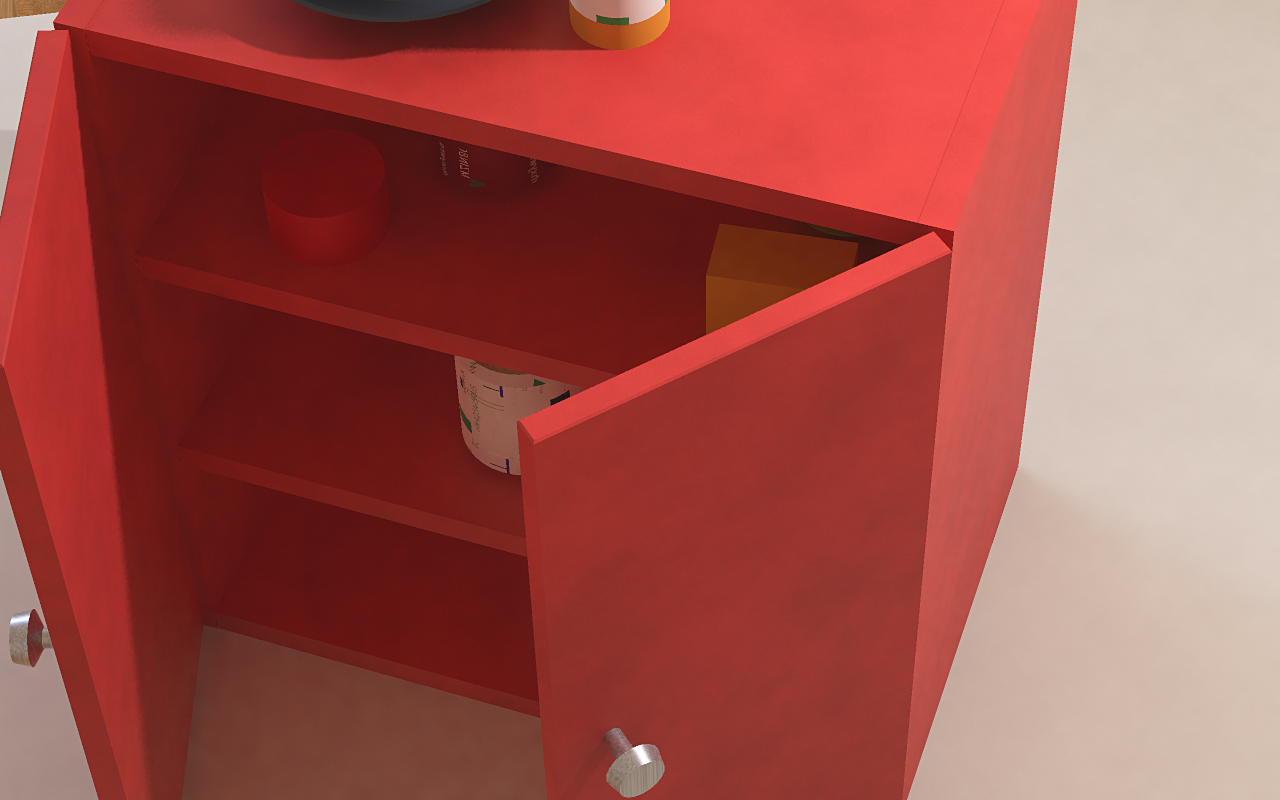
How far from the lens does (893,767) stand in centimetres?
153.5

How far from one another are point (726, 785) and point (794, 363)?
11.90 inches

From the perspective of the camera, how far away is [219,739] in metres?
1.64

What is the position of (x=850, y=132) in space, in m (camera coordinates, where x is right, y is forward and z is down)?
(0.092, 1.283, -0.117)

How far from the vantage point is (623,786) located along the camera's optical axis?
4.402 feet

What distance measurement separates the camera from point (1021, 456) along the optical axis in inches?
69.36

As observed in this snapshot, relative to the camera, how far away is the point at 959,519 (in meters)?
1.52

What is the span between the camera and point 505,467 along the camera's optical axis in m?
1.54

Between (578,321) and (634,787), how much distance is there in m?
0.23

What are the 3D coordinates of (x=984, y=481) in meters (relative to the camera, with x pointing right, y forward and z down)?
(0.187, 1.597, 0.044)

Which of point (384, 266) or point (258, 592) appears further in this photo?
point (258, 592)

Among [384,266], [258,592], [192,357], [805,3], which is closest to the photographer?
[805,3]

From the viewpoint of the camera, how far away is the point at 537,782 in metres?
1.62

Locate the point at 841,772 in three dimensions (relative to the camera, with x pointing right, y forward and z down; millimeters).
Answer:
(103, 1508, 191)

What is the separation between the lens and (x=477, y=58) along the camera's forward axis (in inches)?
51.87

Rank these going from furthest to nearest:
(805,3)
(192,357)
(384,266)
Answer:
(192,357) → (384,266) → (805,3)

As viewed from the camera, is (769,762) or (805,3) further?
(769,762)

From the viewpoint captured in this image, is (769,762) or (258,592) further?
(258,592)

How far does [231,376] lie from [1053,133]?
0.46 m

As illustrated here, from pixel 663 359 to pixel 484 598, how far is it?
0.51 m

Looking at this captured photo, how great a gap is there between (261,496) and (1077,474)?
482 mm

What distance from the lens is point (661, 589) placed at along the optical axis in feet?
4.26

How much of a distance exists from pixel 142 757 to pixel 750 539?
379 mm
